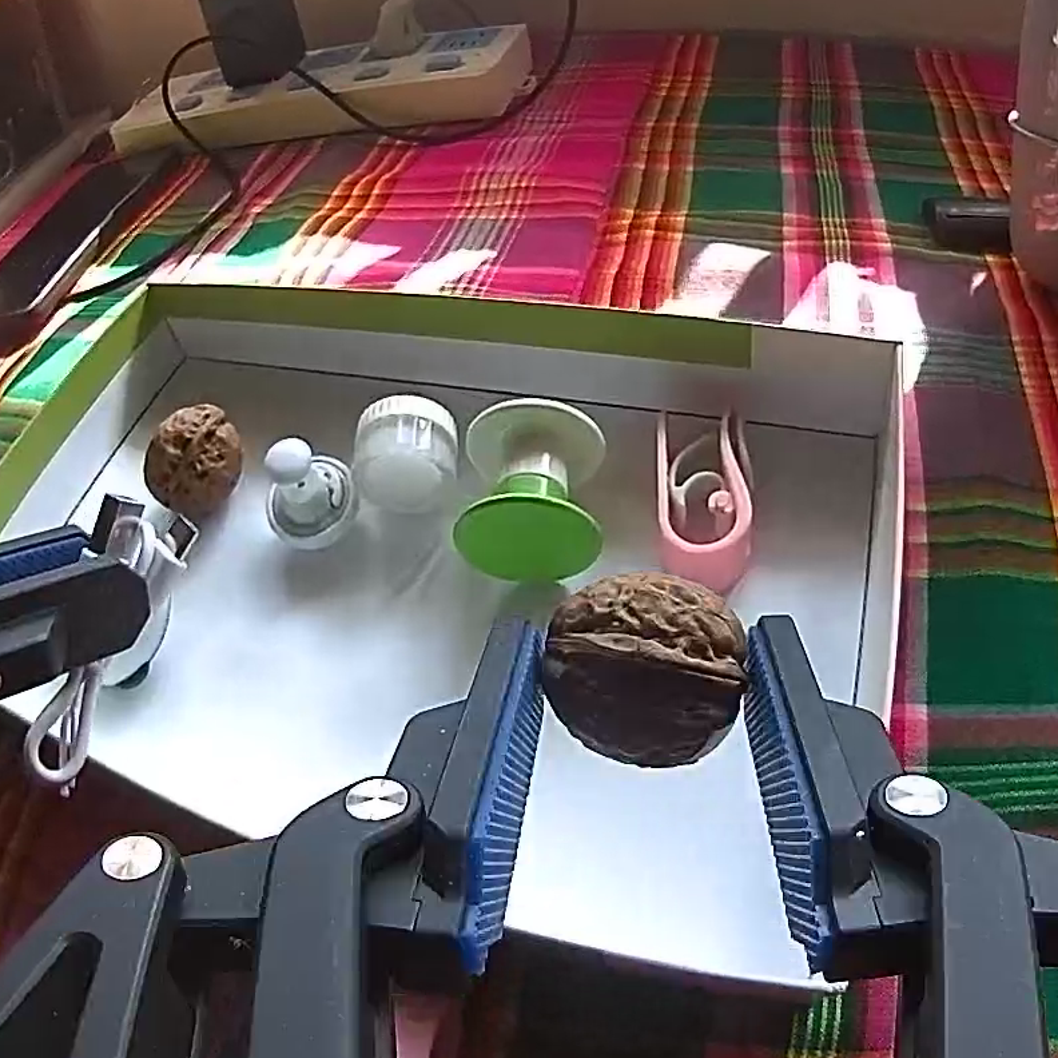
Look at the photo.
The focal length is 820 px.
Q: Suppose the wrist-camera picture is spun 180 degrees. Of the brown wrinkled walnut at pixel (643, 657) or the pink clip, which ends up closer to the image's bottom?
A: The pink clip
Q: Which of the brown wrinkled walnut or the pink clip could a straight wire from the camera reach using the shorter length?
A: The brown wrinkled walnut
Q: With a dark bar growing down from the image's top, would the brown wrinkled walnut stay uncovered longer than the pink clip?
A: Yes
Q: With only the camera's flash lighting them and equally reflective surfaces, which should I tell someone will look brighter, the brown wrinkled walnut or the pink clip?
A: The brown wrinkled walnut
